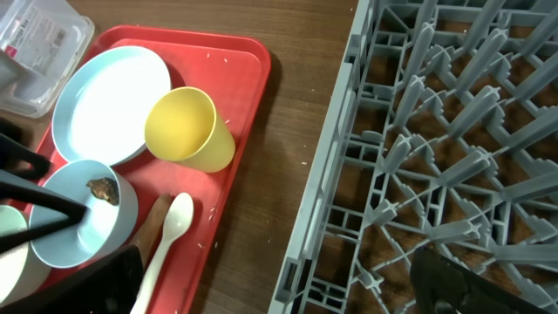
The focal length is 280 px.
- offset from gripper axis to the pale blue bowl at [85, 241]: left: 0.233m, down: 0.165m
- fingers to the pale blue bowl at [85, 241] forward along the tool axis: 0.194m
